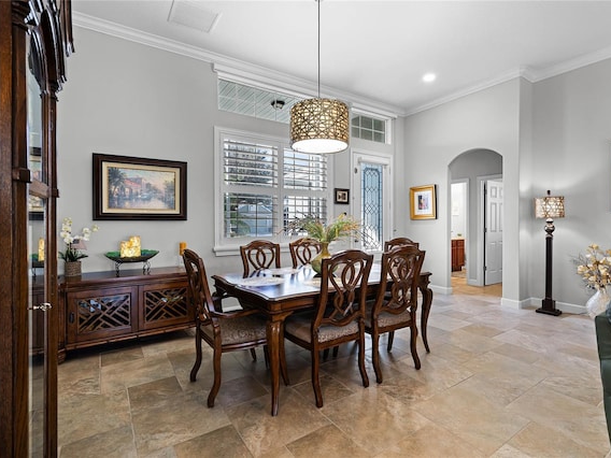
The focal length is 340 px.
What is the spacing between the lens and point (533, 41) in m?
3.82

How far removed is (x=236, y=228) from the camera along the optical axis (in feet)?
14.3

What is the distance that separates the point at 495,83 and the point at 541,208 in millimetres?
1900

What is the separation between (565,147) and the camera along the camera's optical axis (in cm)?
439

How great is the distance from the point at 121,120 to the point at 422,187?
4.60m

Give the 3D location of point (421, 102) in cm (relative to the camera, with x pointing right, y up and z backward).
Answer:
(199, 217, -572)

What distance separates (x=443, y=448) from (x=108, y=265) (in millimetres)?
3420

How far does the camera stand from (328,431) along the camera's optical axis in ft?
6.32

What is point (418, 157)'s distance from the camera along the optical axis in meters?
5.94

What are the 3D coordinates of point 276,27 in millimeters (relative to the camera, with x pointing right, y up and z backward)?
(-299, 2129, -3555)

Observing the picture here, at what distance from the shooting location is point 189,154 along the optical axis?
13.2 ft

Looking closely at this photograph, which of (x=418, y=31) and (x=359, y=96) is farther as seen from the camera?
(x=359, y=96)

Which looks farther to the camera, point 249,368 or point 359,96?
point 359,96

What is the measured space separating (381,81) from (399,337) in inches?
141

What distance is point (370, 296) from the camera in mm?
2793

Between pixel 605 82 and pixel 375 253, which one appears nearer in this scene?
pixel 605 82

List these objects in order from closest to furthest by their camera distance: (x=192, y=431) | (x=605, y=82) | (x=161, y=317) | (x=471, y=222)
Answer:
(x=192, y=431) → (x=161, y=317) → (x=605, y=82) → (x=471, y=222)

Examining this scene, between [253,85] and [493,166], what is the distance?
4572 mm

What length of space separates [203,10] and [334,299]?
3.02 m

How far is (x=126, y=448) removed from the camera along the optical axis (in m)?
1.82

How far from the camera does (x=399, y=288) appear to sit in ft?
8.72

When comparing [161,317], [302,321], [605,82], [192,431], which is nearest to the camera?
[192,431]

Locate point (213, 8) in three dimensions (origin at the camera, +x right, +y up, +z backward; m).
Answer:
(-0.88, 2.13, -3.26)
